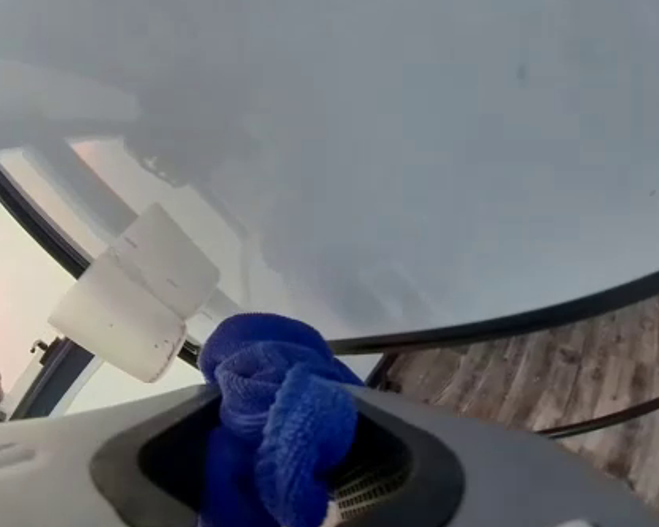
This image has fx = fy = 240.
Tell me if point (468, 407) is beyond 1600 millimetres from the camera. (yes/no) no
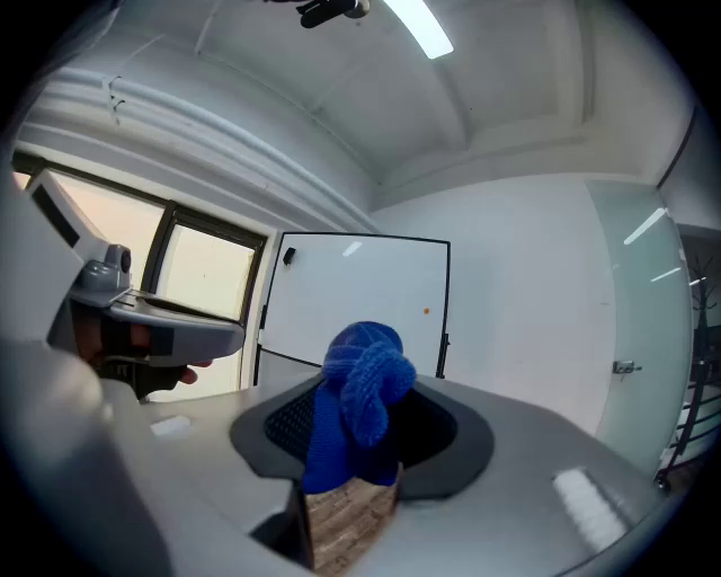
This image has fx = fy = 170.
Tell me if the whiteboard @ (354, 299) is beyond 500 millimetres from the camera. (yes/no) yes
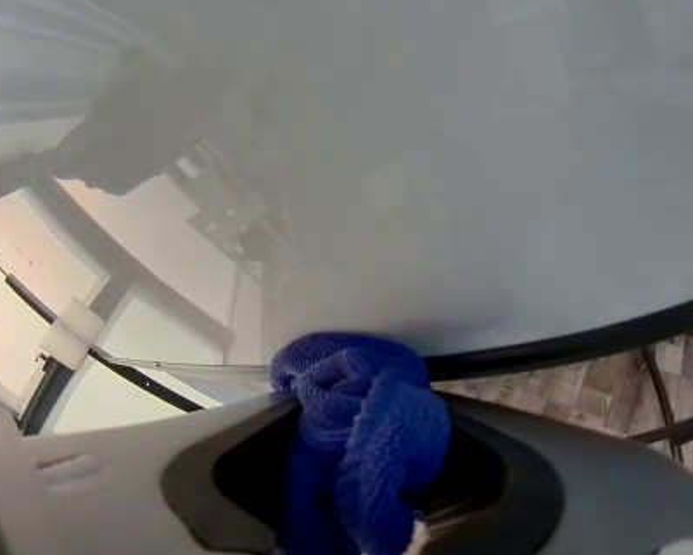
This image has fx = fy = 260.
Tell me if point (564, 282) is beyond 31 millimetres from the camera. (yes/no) yes
